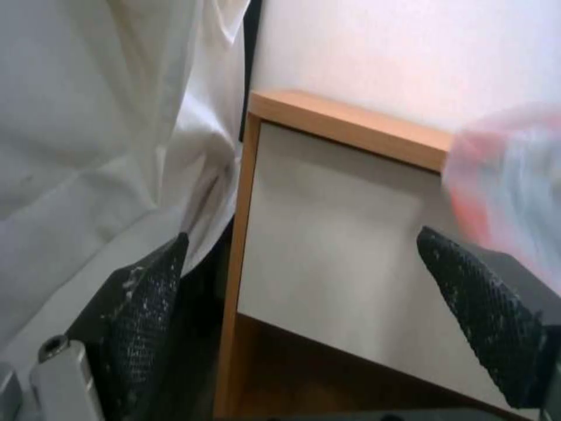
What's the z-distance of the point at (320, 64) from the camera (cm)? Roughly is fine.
About 53 cm.
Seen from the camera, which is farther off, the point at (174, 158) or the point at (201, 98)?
Probably the point at (201, 98).
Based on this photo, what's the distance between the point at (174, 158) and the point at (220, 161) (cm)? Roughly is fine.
approx 13 cm
